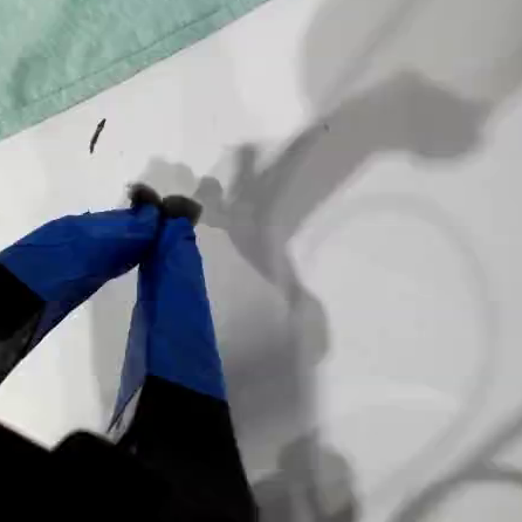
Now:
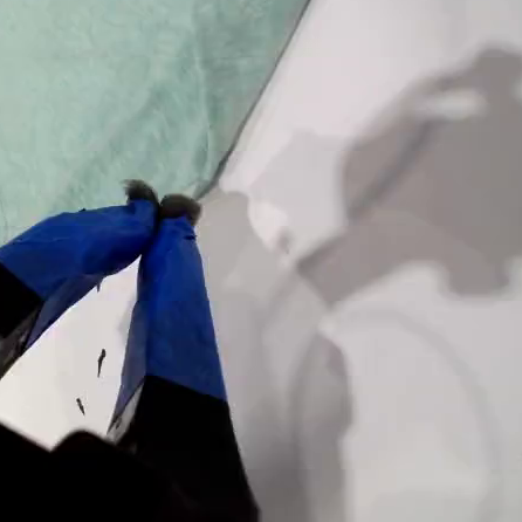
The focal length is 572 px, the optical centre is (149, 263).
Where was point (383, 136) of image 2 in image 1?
out of view
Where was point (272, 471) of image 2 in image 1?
[270, 352]
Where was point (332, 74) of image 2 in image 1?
out of view
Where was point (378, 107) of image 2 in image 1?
out of view
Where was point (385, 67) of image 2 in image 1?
out of view
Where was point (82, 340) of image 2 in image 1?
[57, 194]
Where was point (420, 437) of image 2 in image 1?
[448, 331]
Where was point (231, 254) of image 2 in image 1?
[248, 103]
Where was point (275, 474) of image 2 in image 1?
[273, 355]
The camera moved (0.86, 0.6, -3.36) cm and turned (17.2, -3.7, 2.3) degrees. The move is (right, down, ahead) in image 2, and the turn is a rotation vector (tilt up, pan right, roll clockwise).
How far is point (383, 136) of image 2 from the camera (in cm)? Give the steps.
Same point in image 1: out of view, so can't triangulate
Depth by eye ≈ 16.7 cm
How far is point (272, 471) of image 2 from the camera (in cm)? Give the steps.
Same point in image 1: (270, 352)
Lens distortion: small
Corrected for the turn = (270, 352) rotated by (-17.2, 3.7, -2.3) degrees = (331, 539)
Disparity in y = 539 - 471 = 68 px
Pixels from centre = 539 - 263 = 276 px
Depth = (focal length × move down - pixels from centre × move ahead) / disparity = (572 × 0.6 - 276 × (-3.36)) / 68 = (343.2 - (-927.36)) / 68 = 1270.56 / 68 = 18.7 cm
